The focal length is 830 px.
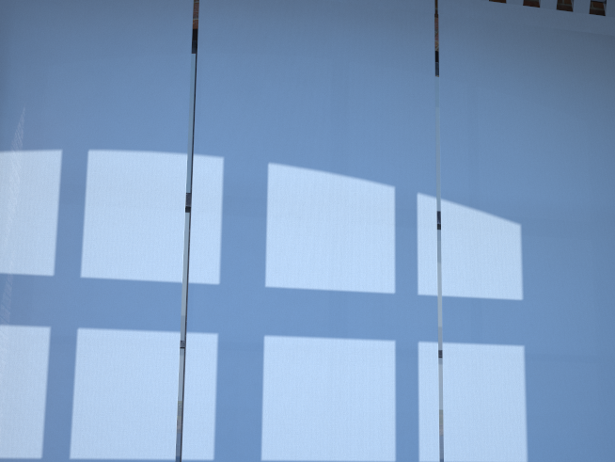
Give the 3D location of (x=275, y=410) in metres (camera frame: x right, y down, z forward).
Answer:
(-0.16, 0.89, 4.09)

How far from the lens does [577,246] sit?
4.65 meters

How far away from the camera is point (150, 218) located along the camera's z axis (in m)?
4.21

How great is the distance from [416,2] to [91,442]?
2.95 metres

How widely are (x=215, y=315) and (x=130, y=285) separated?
44cm

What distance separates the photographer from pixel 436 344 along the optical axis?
14.3ft

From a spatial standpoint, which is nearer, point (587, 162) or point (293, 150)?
point (293, 150)

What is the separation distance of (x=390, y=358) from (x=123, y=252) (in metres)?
1.46

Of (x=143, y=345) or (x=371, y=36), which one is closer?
(x=143, y=345)

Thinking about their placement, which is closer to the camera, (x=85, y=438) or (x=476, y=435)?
(x=85, y=438)

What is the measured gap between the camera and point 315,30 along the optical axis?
465 cm

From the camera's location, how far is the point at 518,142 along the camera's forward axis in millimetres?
4727

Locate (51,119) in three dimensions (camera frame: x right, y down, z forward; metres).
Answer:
(-1.28, -0.55, 4.23)

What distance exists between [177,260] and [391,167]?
4.14ft

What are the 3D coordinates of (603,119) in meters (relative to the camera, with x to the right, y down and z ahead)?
(1.71, -0.64, 4.87)

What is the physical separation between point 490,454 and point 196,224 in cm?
193

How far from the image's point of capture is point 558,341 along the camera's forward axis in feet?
14.7

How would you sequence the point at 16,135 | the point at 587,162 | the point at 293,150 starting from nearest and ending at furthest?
the point at 16,135
the point at 293,150
the point at 587,162

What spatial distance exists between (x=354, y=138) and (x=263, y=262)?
85 cm

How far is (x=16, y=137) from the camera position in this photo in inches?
164

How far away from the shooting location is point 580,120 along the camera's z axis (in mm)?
4843

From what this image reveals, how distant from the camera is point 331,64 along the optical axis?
4615mm

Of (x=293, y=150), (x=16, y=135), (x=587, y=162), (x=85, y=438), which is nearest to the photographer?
(x=85, y=438)
